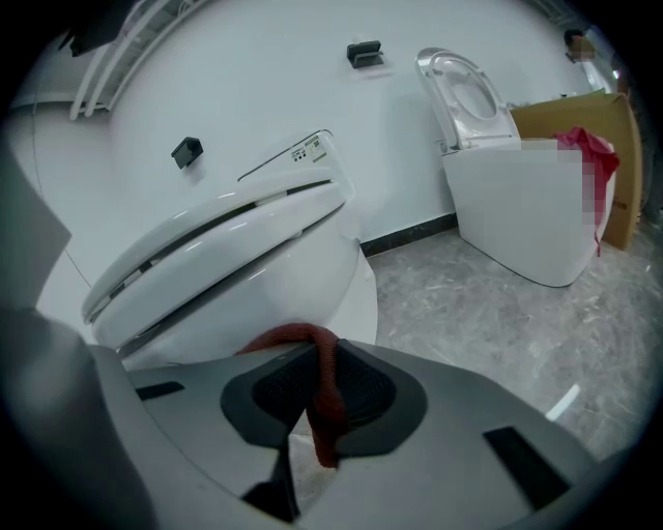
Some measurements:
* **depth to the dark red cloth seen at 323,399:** 92 mm.
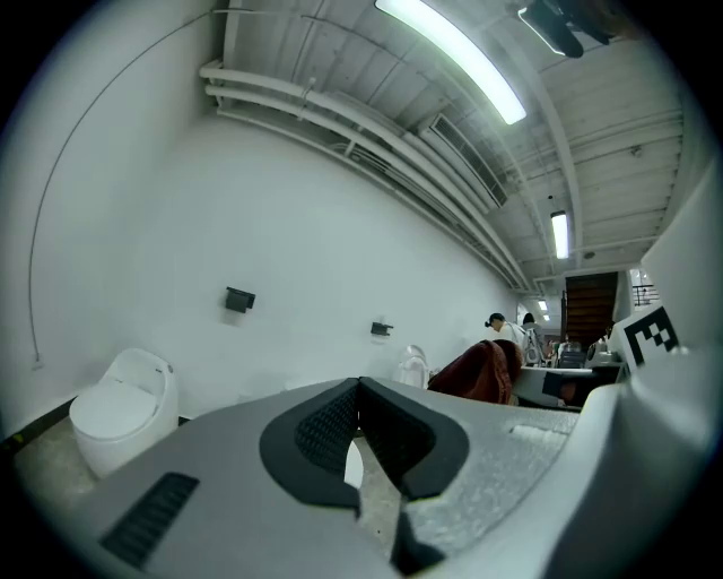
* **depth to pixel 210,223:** 933 mm.
